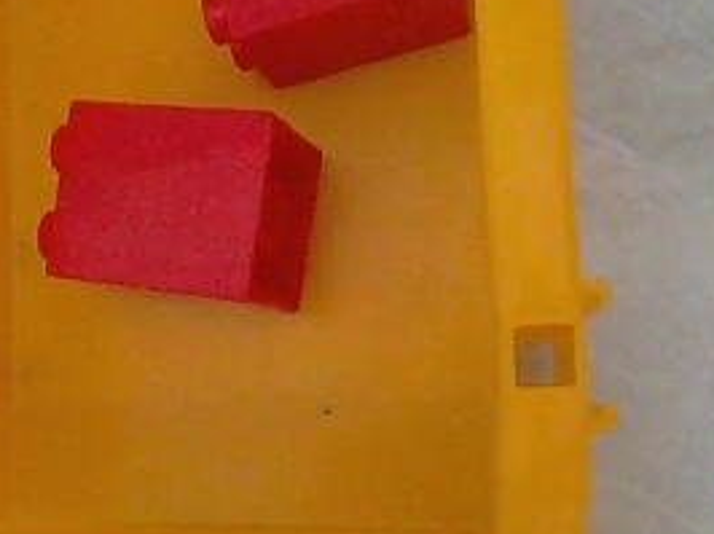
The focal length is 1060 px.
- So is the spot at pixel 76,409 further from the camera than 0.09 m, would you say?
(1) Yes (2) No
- 1
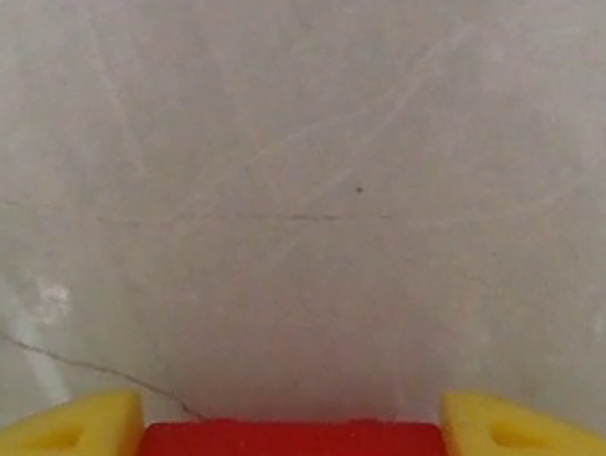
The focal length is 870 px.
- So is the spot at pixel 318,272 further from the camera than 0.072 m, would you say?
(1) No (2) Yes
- 2
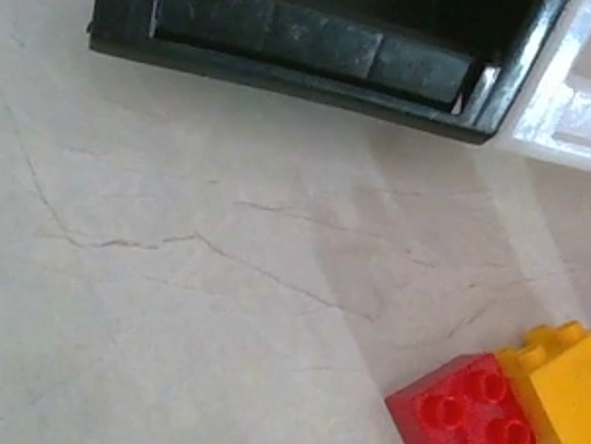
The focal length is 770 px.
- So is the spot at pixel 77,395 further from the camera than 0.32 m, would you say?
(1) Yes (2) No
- 2
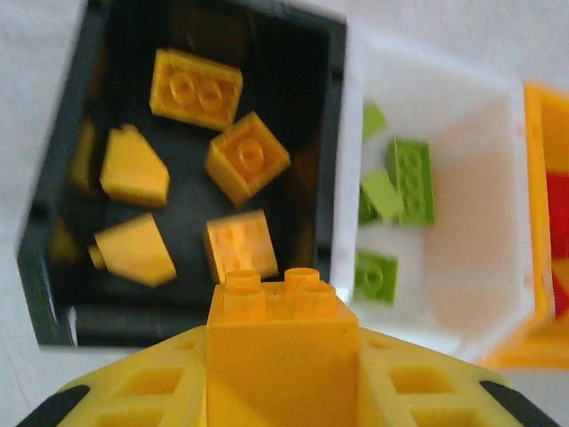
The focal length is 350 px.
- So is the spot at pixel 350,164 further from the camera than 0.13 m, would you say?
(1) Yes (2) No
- 1
